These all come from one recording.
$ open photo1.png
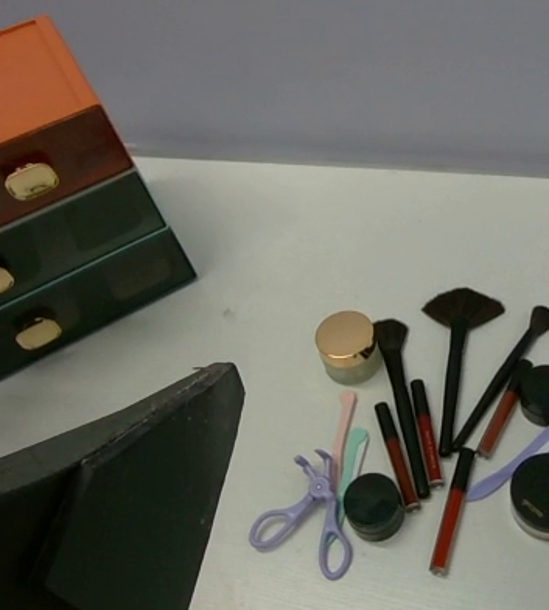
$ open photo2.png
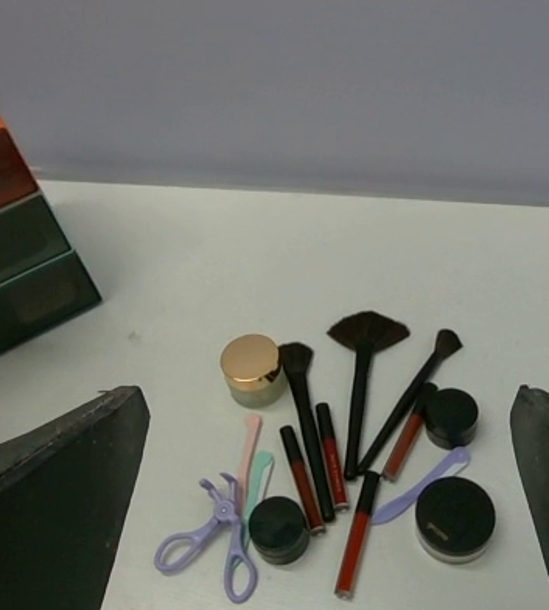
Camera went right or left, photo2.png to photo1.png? Left
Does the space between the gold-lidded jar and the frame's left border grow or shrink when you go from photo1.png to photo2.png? Shrink
